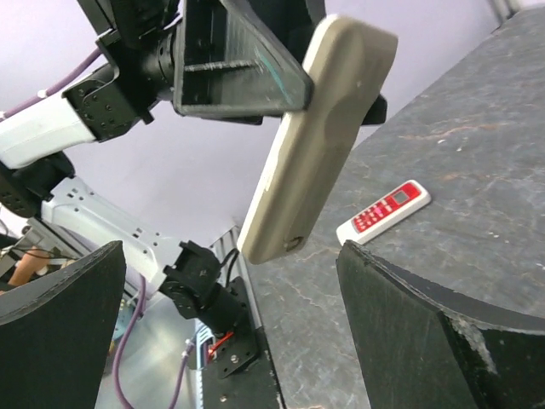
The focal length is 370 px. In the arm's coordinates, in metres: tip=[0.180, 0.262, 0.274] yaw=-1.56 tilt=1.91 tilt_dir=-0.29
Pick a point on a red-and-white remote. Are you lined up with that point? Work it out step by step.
Red-and-white remote: at (408, 198)
Where the gripper would land if lowered vertically: below the image
Gap right in the image ~ 0.106 m
Gap up in the image ~ 0.324 m
Image right, in the arm's axes = (cos(yaw), sin(yaw)) = (cos(-1.56), sin(-1.56)) = (0.011, -1.000)
Image up, in the arm's axes = (-sin(yaw), cos(yaw)) = (1.000, 0.011)
Move = gap right * image right + gap up * image up = 0.106 * (0.011, -1.000) + 0.324 * (1.000, 0.011) = (0.325, -0.102) m
Goal = tip + move = (0.180, 0.262) + (0.325, -0.102) = (0.505, 0.160) m
Distance to move = sqrt(0.325**2 + (-0.102)**2) = 0.341 m
Lined up (within 0.02 m)? 0.341 >= 0.02, so no
